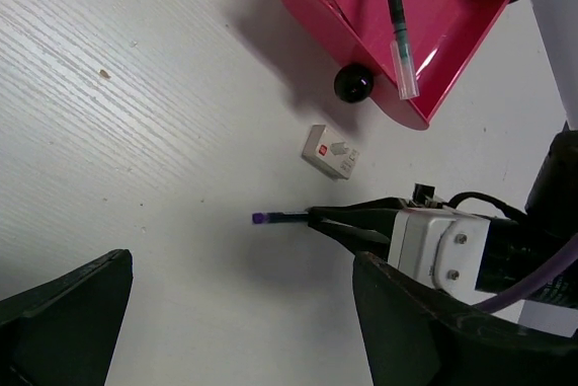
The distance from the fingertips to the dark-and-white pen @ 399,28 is 23.5 centimetres.
